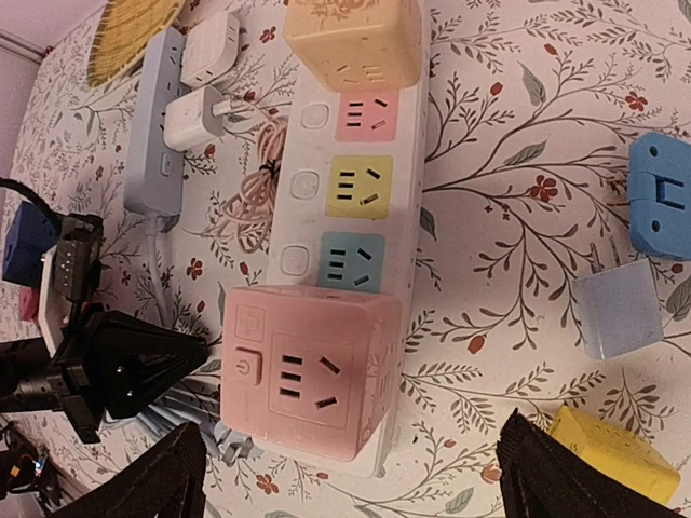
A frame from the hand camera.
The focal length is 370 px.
Is there more horizontal room between the blue plug located at (659, 182) and the right edge of the photo than between it and the left edge?
a: no b: yes

a

Quick one: tapping the blue plug located at (659, 182) to move it farther from the beige cube plug located at (361, 45). left or right side, as seen in the image?
a: right b: left

b

